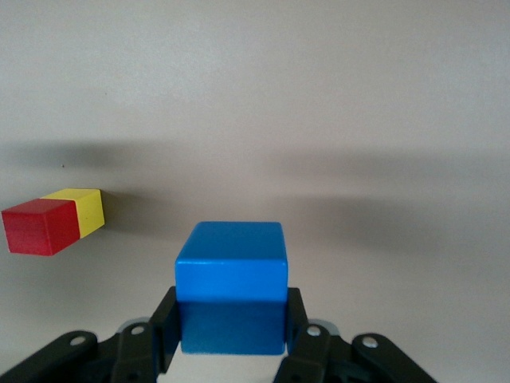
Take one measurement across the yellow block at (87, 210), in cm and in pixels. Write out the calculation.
Physical size ≈ 6.4 cm
Endpoints: (67, 188), (101, 227)
Size in pixels = sqrt((101 - 67)^2 + (227 - 188)^2) = 52 px
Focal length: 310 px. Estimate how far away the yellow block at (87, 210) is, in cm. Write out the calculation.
Depth = focal length * physical size / size in pixels = 310 * 6.4 / 52 = 38.2 cm
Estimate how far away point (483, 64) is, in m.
0.318
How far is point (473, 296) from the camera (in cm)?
38.5
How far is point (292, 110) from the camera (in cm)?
35.0
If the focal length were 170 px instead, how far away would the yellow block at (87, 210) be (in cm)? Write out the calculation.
Depth = focal length * physical size / size in pixels = 170 * 6.4 / 52 = 20.9 cm
